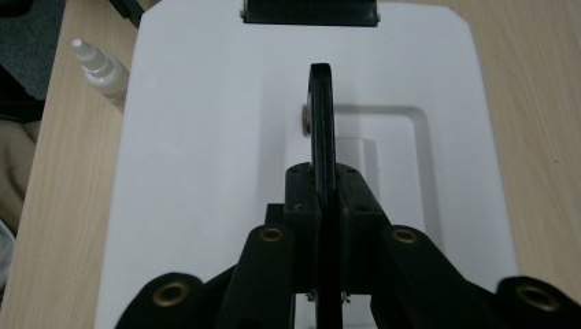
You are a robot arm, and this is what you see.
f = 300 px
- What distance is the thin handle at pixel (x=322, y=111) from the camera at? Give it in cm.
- 9.3 cm
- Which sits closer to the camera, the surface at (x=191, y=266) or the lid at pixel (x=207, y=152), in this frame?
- the surface at (x=191, y=266)
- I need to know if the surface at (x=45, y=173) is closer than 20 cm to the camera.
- no
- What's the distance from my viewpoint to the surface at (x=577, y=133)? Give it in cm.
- 32.2 cm
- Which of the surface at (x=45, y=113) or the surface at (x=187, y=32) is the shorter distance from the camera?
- the surface at (x=187, y=32)
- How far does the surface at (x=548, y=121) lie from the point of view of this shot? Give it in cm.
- 32.3 cm
